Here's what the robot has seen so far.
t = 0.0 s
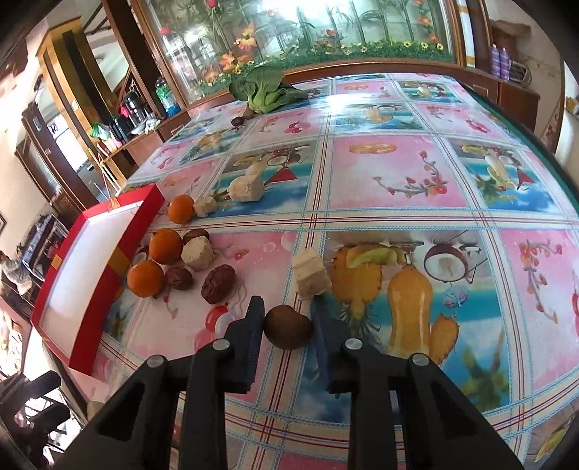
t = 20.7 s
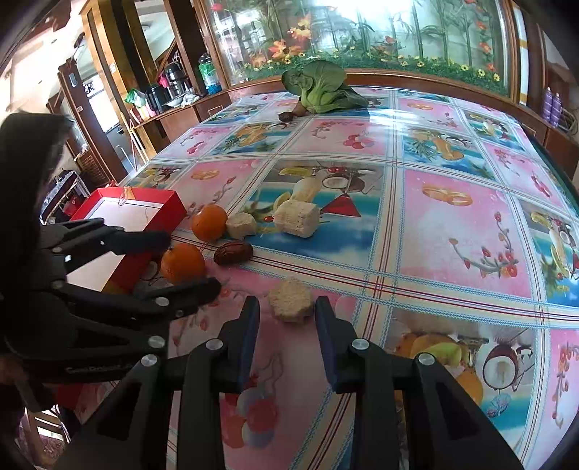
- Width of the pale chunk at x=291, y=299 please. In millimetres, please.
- About 25mm
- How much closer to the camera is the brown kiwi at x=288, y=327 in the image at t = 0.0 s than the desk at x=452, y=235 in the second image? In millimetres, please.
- 31mm
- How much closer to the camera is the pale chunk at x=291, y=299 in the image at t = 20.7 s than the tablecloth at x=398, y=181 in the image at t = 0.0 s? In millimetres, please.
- 55mm
